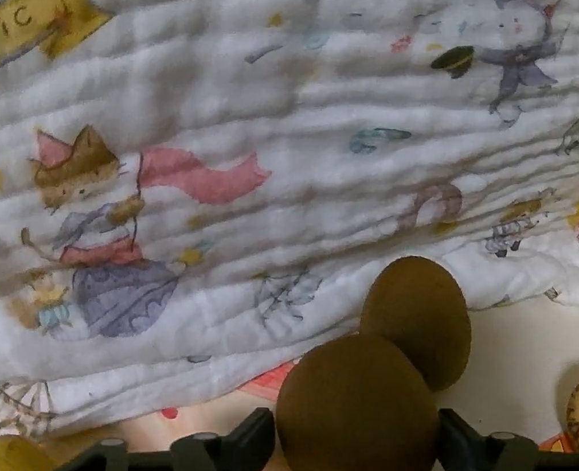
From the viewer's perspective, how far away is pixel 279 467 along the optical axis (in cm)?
14.9

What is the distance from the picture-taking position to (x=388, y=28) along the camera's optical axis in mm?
124

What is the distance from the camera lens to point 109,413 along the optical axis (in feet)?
0.499

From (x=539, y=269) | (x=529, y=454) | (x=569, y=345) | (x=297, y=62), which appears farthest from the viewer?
(x=539, y=269)

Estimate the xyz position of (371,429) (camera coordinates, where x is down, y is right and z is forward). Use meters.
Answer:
(0.059, 0.024, 0.117)

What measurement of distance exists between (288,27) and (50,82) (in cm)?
6.8

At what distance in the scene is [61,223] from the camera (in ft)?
0.390

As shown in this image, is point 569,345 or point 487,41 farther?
point 569,345

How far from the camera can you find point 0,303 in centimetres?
12.1

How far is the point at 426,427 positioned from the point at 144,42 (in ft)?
0.467

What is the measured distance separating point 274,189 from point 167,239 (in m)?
0.040

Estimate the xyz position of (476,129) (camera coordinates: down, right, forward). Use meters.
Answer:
(-0.047, 0.076, 0.162)

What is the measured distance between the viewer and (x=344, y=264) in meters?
0.184

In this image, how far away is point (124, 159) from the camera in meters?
0.118

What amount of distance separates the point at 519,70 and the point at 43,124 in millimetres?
171

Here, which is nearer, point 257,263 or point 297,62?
point 297,62

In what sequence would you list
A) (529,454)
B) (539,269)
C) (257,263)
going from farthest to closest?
1. (539,269)
2. (257,263)
3. (529,454)

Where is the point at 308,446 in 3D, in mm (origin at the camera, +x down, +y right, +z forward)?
(66, 5, 123)

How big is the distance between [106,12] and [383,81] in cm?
9.0

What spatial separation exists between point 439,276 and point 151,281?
0.122 meters

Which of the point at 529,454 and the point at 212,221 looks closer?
the point at 529,454

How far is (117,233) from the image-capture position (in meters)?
0.129

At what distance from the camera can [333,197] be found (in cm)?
15.7
